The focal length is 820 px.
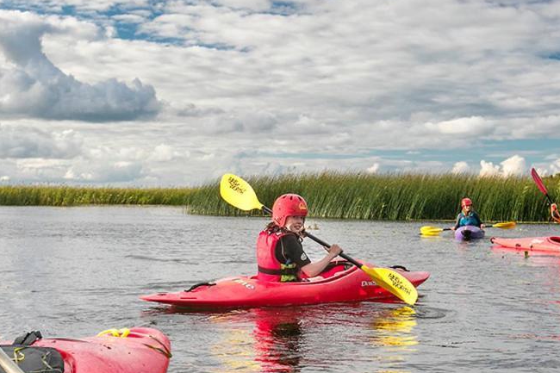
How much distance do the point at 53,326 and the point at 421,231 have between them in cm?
1375

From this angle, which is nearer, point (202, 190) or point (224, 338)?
point (224, 338)

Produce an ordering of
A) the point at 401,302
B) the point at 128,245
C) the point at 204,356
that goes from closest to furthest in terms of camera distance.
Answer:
1. the point at 204,356
2. the point at 401,302
3. the point at 128,245

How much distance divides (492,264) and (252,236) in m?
7.55

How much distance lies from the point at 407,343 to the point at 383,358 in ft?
2.47

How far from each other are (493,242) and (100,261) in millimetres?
8260

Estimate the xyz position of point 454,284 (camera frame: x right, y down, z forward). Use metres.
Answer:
(2.43, 1.37, 11.45)

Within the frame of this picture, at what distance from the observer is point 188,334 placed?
24.3 ft

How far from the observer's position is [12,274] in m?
12.1

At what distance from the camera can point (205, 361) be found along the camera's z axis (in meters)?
6.24

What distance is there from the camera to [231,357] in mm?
6412

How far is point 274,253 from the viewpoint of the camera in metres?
8.90

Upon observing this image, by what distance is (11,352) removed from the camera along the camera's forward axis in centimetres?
385

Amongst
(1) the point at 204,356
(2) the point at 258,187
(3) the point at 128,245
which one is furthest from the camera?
(2) the point at 258,187

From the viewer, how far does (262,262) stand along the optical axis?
9016 mm

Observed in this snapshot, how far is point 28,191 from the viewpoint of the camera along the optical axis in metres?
42.3

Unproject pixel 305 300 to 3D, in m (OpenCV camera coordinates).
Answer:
(0.28, 1.24, 8.90)

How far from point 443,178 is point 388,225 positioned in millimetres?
3785

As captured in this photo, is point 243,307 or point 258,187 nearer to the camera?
point 243,307

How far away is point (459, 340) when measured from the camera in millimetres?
7212

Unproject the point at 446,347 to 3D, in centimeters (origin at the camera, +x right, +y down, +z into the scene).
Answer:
(141, 136, 689)

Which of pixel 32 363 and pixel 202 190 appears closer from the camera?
pixel 32 363

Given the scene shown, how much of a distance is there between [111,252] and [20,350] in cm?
1238
